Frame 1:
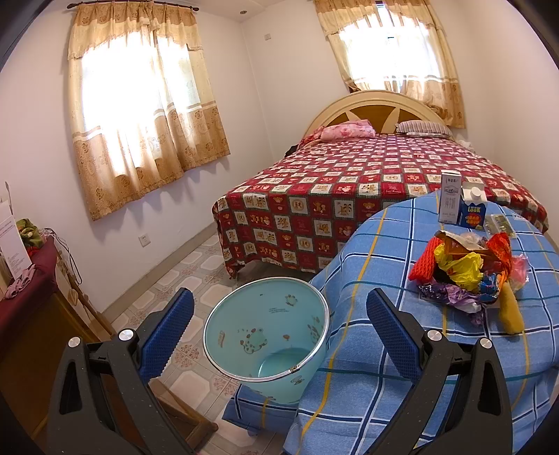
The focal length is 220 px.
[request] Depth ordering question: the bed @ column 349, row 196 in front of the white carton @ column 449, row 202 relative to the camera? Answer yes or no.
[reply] No
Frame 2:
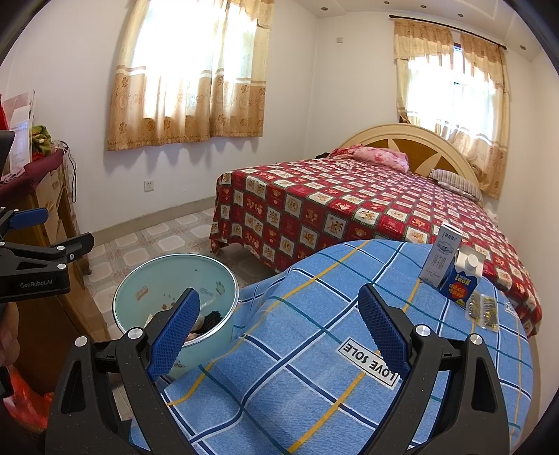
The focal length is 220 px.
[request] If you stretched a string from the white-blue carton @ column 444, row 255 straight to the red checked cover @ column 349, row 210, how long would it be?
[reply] Approx. 418 millimetres
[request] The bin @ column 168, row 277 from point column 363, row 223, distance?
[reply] Approx. 607 millimetres
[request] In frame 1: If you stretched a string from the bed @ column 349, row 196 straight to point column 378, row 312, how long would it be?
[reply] Approx. 740 millimetres
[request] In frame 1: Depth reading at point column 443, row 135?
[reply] Approx. 1600 millimetres
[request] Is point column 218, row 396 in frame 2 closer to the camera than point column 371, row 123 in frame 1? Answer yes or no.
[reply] Yes
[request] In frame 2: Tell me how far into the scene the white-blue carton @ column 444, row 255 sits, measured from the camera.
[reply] Approx. 338 millimetres
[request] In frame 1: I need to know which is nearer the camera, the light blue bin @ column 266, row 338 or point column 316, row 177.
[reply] The light blue bin @ column 266, row 338
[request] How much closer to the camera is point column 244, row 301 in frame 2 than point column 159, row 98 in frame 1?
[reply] 774 millimetres
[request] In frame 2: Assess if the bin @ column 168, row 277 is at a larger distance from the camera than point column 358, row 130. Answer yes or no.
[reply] No
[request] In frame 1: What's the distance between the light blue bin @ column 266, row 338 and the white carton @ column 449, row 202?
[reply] Approx. 564 millimetres
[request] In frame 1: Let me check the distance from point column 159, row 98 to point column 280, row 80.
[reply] Approx. 1750 millimetres
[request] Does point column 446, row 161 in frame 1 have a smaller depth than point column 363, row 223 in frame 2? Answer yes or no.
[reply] No
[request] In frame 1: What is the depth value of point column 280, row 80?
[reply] Approx. 2412 millimetres
